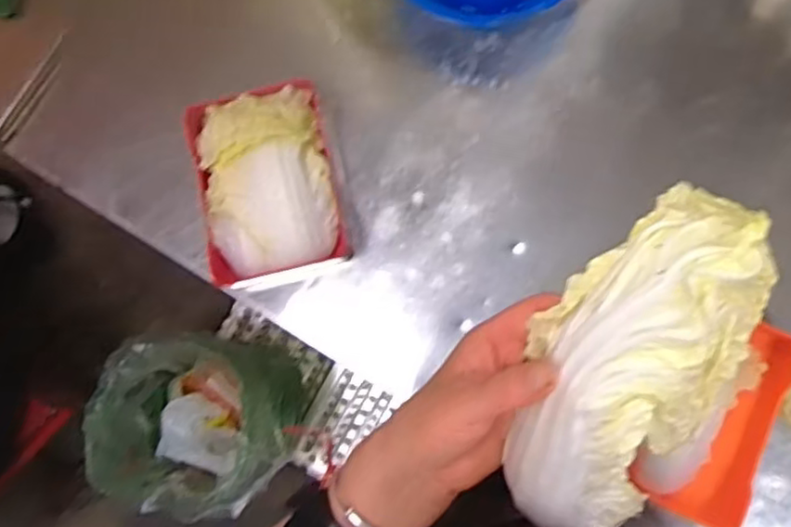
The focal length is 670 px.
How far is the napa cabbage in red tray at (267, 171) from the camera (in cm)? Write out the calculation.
Edge pixels: (245, 93), (285, 271)
Physical size ≈ 15.9 cm
Size in the image = √((285 − 245)² + (271 − 93)²) = 182 px
Distance = focal length × physical size ÷ size in the image = 670 × 15.9 ÷ 182 = 58.5 cm
